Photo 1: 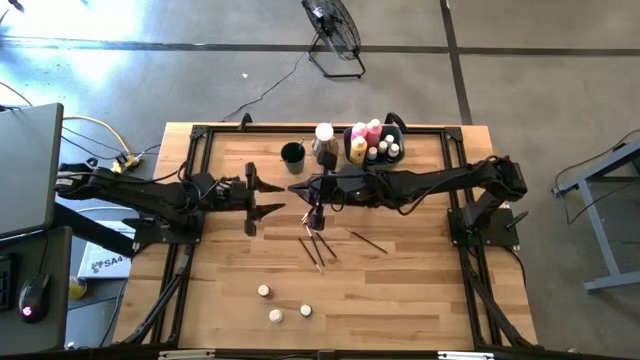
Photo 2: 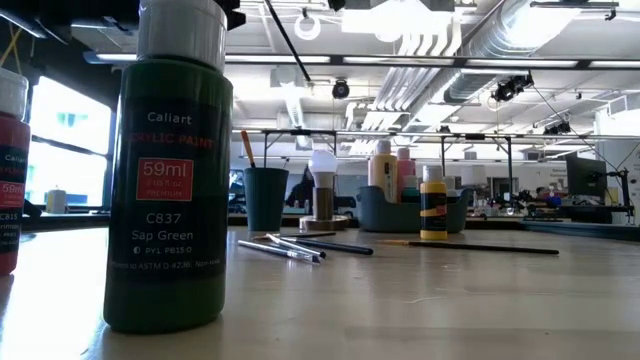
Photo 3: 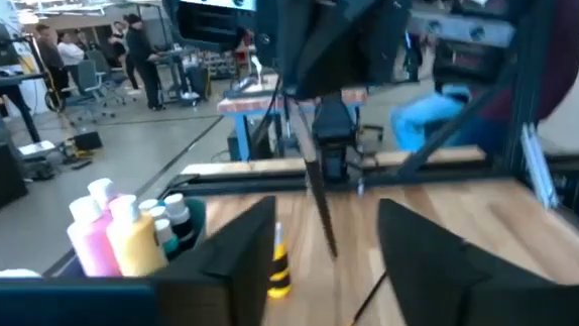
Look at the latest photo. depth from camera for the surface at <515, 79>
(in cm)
57 cm
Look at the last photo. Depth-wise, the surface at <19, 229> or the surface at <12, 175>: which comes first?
the surface at <19, 229>
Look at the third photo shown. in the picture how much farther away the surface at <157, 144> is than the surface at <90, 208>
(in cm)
370 cm
